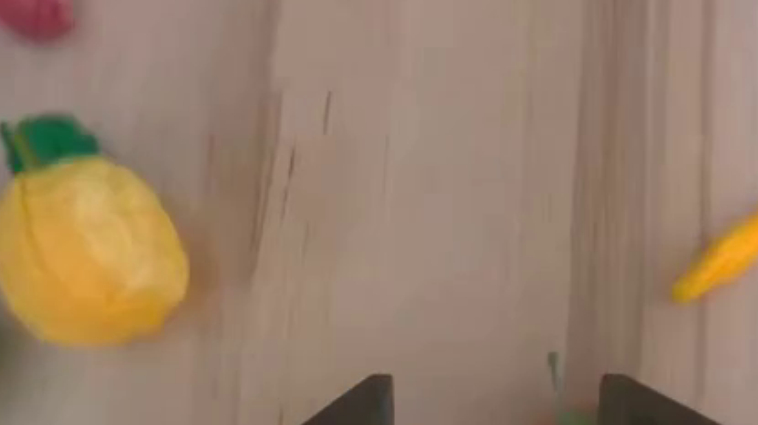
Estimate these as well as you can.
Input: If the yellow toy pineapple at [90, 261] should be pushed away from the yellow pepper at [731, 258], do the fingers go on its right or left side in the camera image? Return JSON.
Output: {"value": "right"}
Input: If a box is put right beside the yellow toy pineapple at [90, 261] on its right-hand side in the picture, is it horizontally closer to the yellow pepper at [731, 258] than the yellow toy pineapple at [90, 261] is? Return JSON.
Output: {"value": "yes"}
